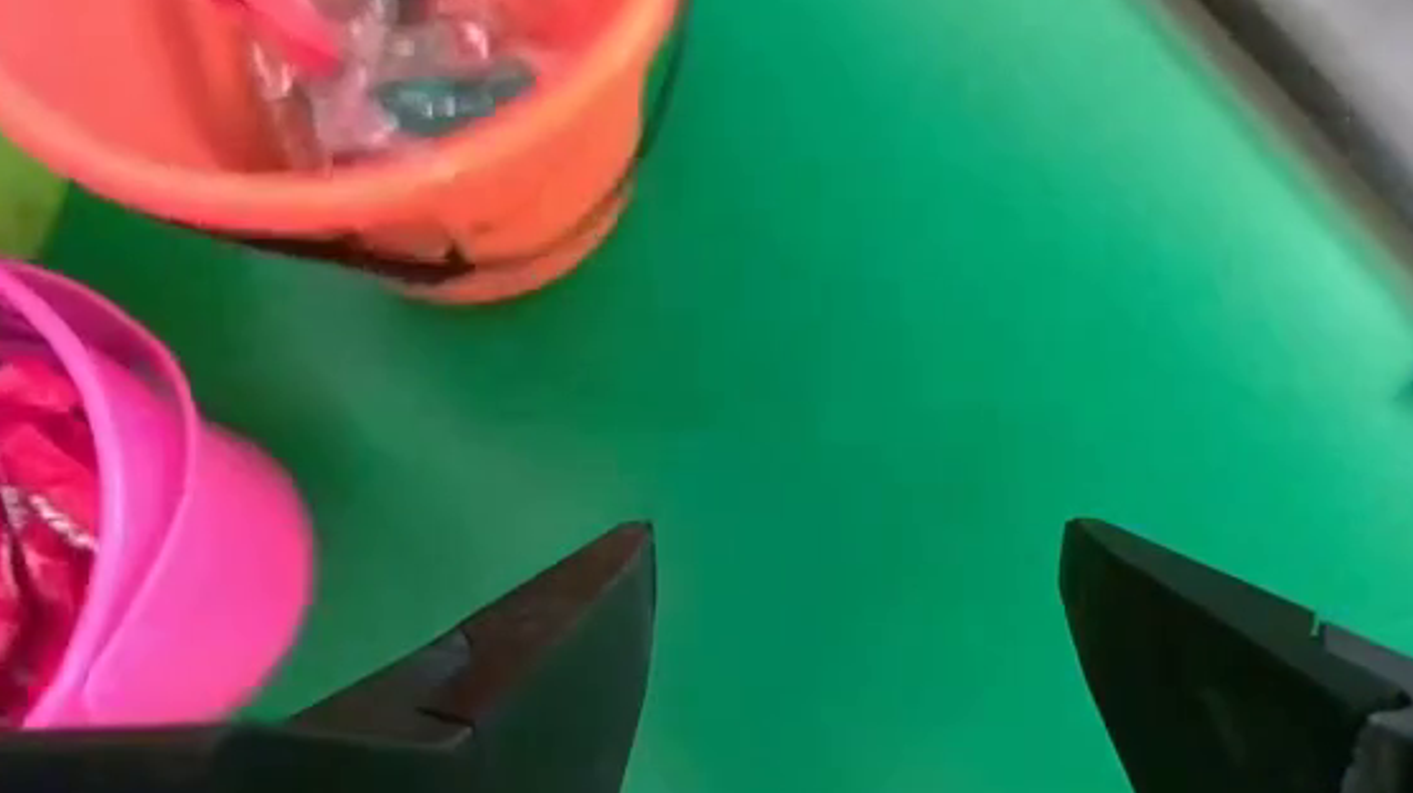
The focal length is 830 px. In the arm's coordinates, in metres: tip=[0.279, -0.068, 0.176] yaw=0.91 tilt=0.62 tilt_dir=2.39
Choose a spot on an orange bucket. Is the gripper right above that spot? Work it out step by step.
Orange bucket: at (110, 80)
Spot straight below the gripper: (791, 602)
Gap right in the image ≈ -0.177 m
Gap up in the image ≈ 0.122 m
Image right, in the arm's axes = (cos(yaw), sin(yaw)) = (cos(0.91), sin(0.91)) = (0.614, 0.790)
Image up, in the arm's axes = (-sin(yaw), cos(yaw)) = (-0.790, 0.614)
Move = gap right · image right + gap up · image up = -0.177 · (0.614, 0.790) + 0.122 · (-0.790, 0.614) = (-0.205, -0.065) m
New position = tip + move = (0.279, -0.068) + (-0.205, -0.065) = (0.074, -0.133) m
Distance to move = √((-0.205)² + (-0.065)²) = 0.215 m
Lined up (within 0.02 m)? 0.215 ≥ 0.02, so no
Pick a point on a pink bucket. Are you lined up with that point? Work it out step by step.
Pink bucket: at (202, 568)
Spot straight below the gripper: (791, 602)
Gap right in the image ≈ -0.143 m
Gap up in the image ≈ 0.003 m
Image right, in the arm's axes = (cos(yaw), sin(yaw)) = (cos(0.91), sin(0.91)) = (0.614, 0.790)
Image up, in the arm's axes = (-sin(yaw), cos(yaw)) = (-0.790, 0.614)
Move = gap right · image right + gap up · image up = -0.143 · (0.614, 0.790) + 0.003 · (-0.790, 0.614) = (-0.090, -0.111) m
New position = tip + move = (0.279, -0.068) + (-0.090, -0.111) = (0.189, -0.179) m
Distance to move = √((-0.090)² + (-0.111)²) = 0.143 m
Lined up (within 0.02 m)? 0.143 ≥ 0.02, so no
